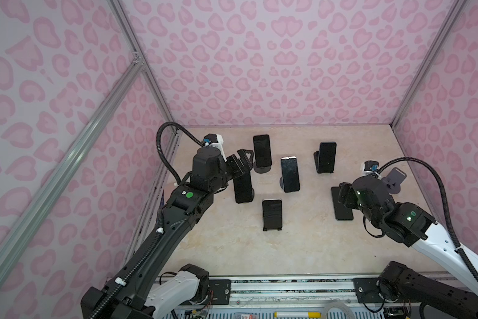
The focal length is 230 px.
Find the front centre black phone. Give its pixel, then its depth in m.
(271, 219), 0.839 m
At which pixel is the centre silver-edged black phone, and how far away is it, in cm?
(290, 177), 95.8 cm
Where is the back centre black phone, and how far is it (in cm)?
(261, 142), 97.0 cm
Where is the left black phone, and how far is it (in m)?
(242, 186), 0.909 m
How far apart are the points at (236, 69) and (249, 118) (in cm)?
28.5
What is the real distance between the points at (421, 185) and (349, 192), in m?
0.618
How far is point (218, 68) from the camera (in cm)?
100.7
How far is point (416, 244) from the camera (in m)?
0.488
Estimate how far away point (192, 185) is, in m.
0.565
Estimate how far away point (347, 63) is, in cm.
99.9
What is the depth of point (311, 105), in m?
1.171
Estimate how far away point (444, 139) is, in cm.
93.8
